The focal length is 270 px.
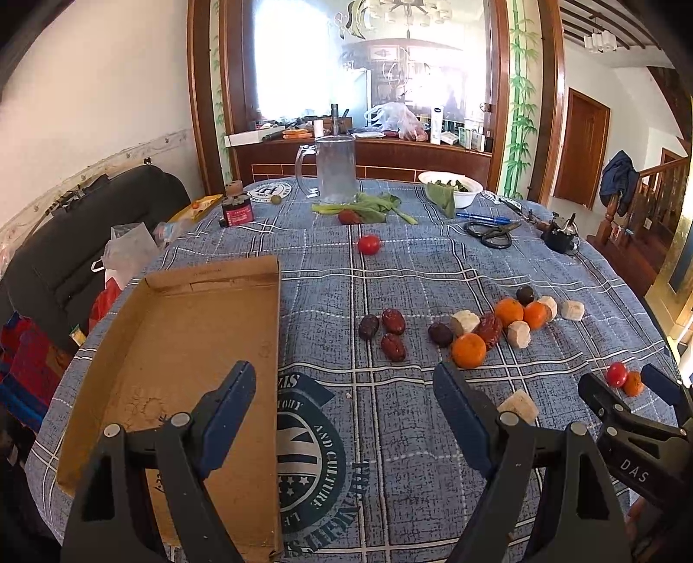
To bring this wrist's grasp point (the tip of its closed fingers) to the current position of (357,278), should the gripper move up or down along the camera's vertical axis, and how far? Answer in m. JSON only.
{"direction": "up", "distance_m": 0.051}

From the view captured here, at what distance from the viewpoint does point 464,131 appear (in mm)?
823

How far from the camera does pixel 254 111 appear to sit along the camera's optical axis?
44.80 inches

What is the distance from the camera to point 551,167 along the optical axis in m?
0.756

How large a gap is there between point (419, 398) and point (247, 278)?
245 mm

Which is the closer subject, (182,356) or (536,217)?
(182,356)

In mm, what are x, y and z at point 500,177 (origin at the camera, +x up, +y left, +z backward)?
(495, -678, -934)

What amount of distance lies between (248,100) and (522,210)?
136.3 centimetres

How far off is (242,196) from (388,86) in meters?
0.922

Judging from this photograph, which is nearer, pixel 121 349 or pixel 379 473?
pixel 379 473

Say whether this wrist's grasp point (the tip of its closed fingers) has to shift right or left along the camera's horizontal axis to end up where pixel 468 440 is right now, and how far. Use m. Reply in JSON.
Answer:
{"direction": "right", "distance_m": 0.041}

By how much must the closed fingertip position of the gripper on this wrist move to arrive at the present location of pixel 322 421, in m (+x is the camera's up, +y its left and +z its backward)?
(-0.067, 0.017, -0.060)

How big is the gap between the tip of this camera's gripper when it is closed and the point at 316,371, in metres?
0.106

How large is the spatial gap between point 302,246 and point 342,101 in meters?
1.029

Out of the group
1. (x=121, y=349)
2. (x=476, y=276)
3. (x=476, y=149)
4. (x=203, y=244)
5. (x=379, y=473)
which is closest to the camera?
(x=379, y=473)

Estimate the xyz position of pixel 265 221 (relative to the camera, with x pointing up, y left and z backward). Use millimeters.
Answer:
(130, 148, -469)

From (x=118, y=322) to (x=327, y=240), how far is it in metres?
0.322

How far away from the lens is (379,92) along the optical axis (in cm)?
93.1

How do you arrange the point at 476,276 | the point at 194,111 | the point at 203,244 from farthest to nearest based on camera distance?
the point at 194,111
the point at 203,244
the point at 476,276

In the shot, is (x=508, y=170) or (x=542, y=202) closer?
(x=542, y=202)

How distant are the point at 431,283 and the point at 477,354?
0.442 feet

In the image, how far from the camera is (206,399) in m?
0.078

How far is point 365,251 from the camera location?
38.2 cm

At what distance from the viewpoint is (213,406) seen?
0.245ft

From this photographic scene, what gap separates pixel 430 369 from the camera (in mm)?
232

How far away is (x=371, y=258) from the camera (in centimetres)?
37.9

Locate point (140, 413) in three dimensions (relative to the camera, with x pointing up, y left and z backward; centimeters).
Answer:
(-11.5, 19.3, -17.6)
